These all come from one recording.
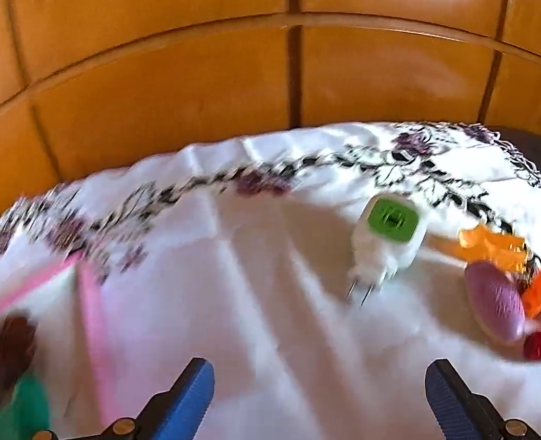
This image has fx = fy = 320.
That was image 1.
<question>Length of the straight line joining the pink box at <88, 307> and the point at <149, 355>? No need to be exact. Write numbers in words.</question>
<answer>six centimetres</answer>
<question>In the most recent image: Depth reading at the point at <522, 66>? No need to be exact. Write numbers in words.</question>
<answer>forty-four centimetres</answer>
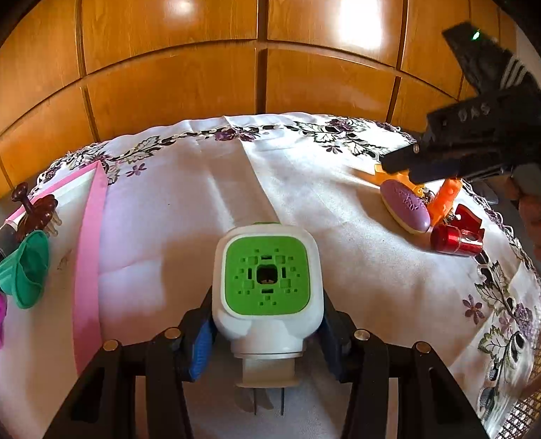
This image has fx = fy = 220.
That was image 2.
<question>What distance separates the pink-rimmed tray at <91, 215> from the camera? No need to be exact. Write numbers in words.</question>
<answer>thirteen centimetres</answer>
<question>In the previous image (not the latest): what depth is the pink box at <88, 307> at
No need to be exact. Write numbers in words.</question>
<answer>nineteen centimetres</answer>
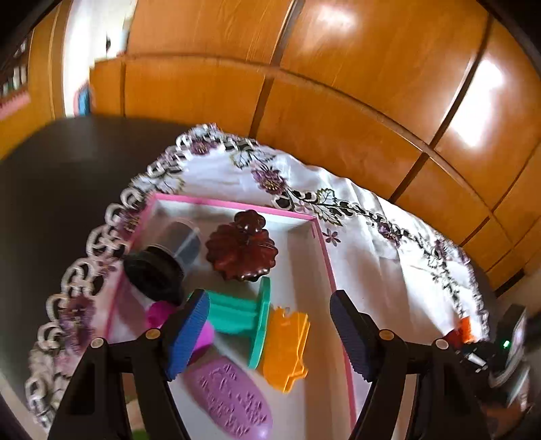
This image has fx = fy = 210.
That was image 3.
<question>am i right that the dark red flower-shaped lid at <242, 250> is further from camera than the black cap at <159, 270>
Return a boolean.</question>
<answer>true</answer>
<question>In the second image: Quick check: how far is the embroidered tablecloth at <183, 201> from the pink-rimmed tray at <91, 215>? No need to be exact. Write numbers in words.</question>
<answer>eight centimetres</answer>
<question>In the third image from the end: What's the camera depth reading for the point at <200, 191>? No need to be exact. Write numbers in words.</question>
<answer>thirty-three centimetres</answer>
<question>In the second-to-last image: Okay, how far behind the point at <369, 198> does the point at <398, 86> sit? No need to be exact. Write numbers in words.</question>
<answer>twenty-five centimetres</answer>
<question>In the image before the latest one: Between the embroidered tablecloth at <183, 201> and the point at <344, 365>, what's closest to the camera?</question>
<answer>the point at <344, 365></answer>
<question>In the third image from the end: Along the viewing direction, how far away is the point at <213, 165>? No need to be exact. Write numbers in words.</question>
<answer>thirty-seven centimetres</answer>
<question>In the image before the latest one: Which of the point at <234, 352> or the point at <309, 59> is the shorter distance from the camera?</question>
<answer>the point at <234, 352></answer>
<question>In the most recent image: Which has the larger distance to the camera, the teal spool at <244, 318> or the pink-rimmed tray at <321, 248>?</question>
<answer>the pink-rimmed tray</answer>
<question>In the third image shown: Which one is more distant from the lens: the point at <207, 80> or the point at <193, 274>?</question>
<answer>the point at <207, 80></answer>
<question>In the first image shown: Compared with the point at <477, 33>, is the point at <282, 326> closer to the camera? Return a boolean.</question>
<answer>true</answer>
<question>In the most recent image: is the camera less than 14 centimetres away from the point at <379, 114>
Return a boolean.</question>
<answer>false</answer>
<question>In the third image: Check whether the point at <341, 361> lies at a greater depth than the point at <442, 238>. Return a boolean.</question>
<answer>false</answer>
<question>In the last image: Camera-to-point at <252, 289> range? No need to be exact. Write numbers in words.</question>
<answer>nineteen centimetres</answer>
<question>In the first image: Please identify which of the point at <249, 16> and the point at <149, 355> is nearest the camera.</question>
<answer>the point at <149, 355></answer>
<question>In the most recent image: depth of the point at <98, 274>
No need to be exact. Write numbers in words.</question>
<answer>sixteen centimetres</answer>
